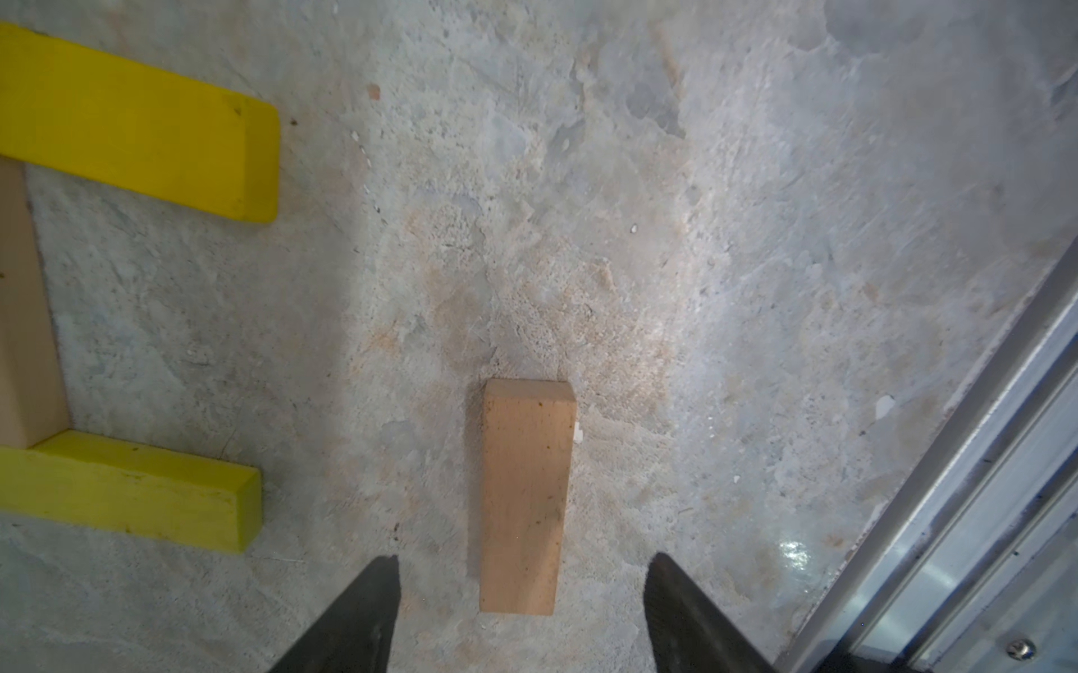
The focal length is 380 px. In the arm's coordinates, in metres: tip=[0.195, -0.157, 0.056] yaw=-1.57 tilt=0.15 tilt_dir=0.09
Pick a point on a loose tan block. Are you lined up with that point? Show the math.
Loose tan block: pixel (526, 495)
Spot straight below the gripper: (525, 481)
Error right in the picture ≈ 0.000 m
Error up in the picture ≈ -0.005 m
Picture right, in the arm's axes = (cos(yaw), sin(yaw)) = (cos(-1.57), sin(-1.57)) = (0.001, -1.000)
Picture up, in the arm's axes = (-sin(yaw), cos(yaw)) = (1.000, 0.001)
Move = error right × picture right + error up × picture up = 0.000 × (0.001, -1.000) + (-0.005) × (1.000, 0.001) = (-0.005, 0.000) m
Goal = tip + move = (0.195, -0.157) + (-0.005, 0.000) = (0.190, -0.157) m
Length of the move = √((-0.005)² + 0.000²) = 0.005 m
Lined up (within 0.02 m)? 0.005 < 0.02, so yes
